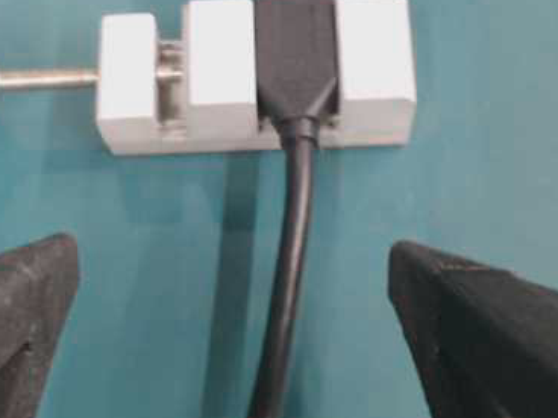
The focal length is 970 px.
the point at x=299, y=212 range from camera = 19.1 cm.
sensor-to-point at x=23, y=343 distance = 13.5 cm.
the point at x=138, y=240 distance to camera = 20.7 cm.
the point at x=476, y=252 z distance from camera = 20.6 cm.
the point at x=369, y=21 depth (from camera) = 19.7 cm.
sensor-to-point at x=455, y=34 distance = 22.6 cm.
